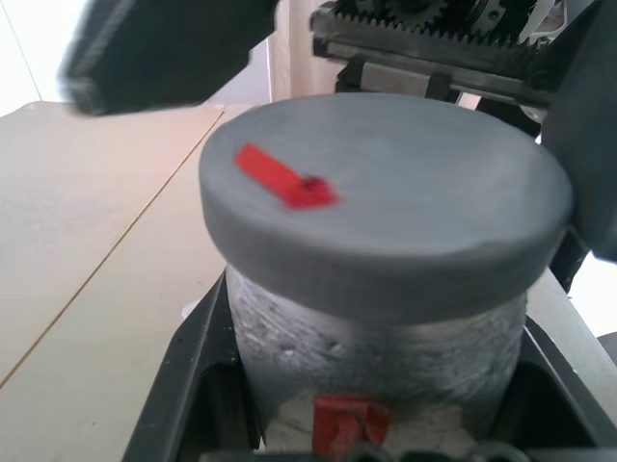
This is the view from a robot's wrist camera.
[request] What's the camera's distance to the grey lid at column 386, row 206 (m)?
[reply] approx. 0.056 meters
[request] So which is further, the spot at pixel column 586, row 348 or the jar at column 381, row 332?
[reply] the spot at pixel column 586, row 348
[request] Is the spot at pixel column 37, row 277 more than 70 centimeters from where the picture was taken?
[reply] no
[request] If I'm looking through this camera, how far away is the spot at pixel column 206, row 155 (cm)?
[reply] approx. 6.5 centimeters
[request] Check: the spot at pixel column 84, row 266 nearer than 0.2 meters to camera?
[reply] no
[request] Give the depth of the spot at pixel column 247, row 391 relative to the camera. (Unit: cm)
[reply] approx. 6.4 centimeters
